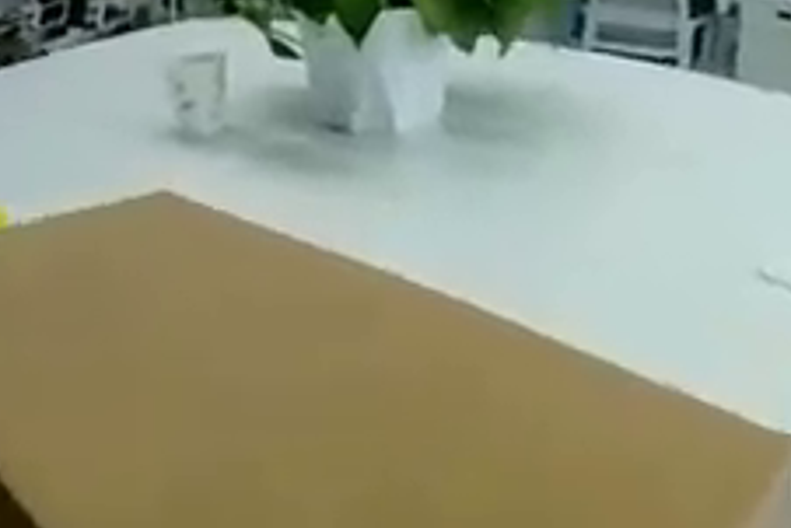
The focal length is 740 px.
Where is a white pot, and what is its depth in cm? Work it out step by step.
Pixel: (372, 85)
Endpoints: (309, 82), (445, 65)
Size in pixels = √((445 − 309)² + (82 − 65)²) = 137 px
Real size ≈ 13.7 cm
Depth = focal length × real size ÷ size in pixels = 740 × 13.7 ÷ 137 = 74.0 cm
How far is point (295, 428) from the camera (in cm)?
14.6
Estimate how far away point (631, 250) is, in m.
0.475
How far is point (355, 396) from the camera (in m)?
0.153
